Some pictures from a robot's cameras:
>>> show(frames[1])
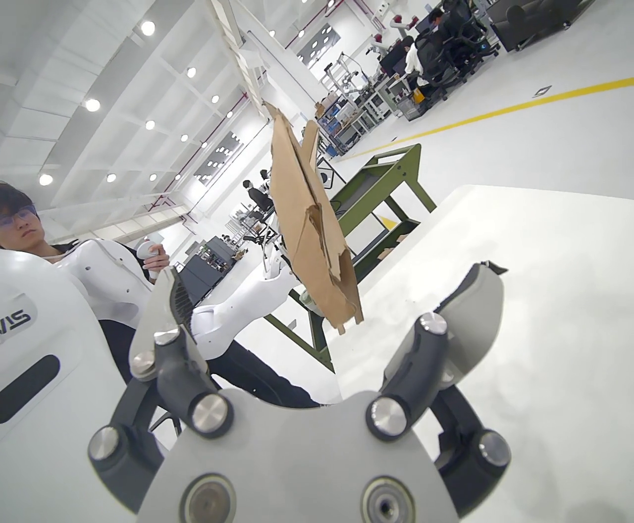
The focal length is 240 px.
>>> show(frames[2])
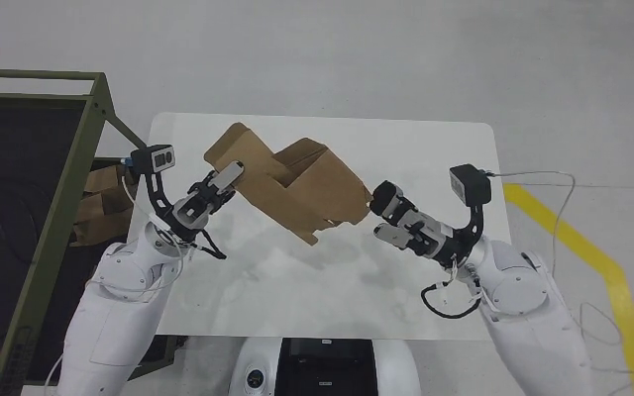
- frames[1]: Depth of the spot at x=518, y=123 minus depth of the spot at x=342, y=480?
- 1.723m
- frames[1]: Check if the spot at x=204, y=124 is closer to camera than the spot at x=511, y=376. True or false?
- false
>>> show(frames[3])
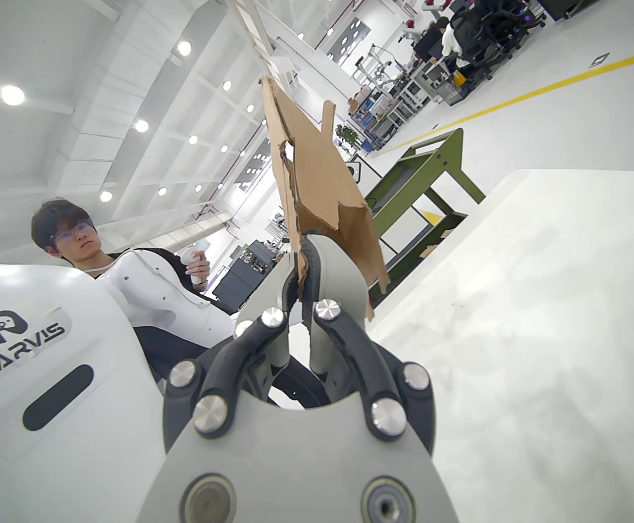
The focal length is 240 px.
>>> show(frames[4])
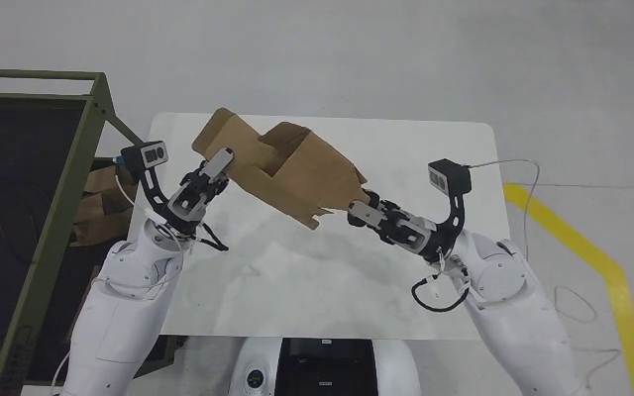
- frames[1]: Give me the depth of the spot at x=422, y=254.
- 0.616m
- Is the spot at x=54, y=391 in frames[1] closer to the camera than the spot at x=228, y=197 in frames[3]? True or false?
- true
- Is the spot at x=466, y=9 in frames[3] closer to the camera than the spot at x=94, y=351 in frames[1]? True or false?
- false
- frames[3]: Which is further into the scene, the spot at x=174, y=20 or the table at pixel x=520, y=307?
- the spot at x=174, y=20
